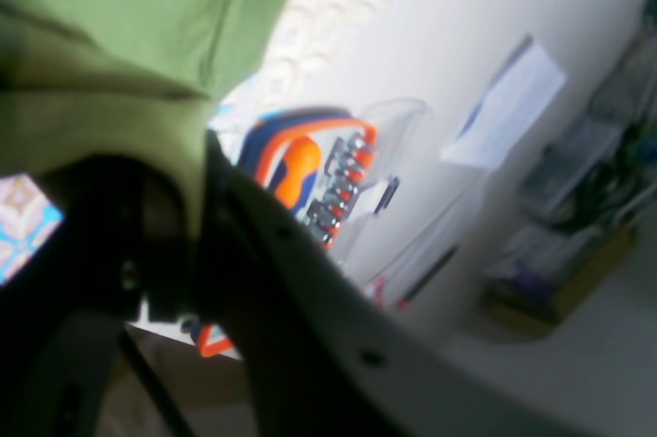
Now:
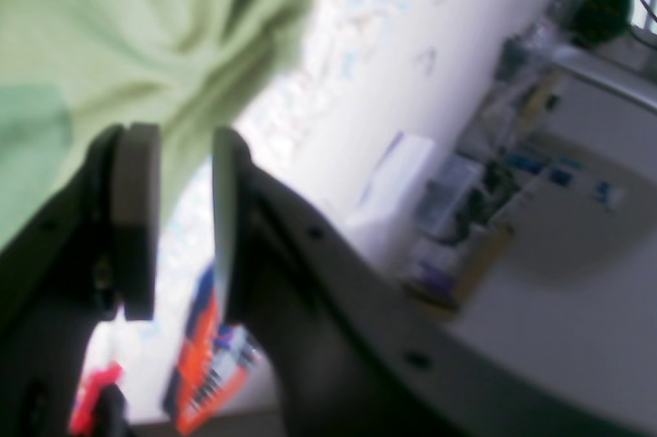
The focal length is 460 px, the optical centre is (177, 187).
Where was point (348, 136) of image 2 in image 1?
[467, 2]
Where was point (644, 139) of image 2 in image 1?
out of view
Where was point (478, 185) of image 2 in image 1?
[610, 159]
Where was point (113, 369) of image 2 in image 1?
hidden
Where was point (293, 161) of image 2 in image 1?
[394, 1]
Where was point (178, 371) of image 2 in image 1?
hidden
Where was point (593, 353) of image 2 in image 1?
out of view
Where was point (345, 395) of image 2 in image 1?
on the gripper
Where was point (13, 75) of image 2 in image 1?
out of view
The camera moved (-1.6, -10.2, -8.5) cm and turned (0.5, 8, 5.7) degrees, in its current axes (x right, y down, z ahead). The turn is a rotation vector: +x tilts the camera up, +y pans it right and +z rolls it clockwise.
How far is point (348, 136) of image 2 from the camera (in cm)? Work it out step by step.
Match in image 1: (467, 2)
Lens distortion: small
With the camera's turn undone = (467, 2) rotated by (-0.5, -8, -5.7) degrees = (366, -3)
Disparity in y = -3 − 136 = -139 px
Pixels from centre = -3 − 187 = -190 px
Depth = (focal length × move down − pixels from centre × move ahead) / disparity = (460 × (-10.2) − (-190) × (-8.5)) / (-139) = (-4692 − 1615) / (-139) = -6307 / (-139) = 45.4 cm
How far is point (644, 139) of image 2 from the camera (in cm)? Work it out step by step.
Match in image 1: out of view, so can't triangulate
Depth by eye ≈ 159.0 cm
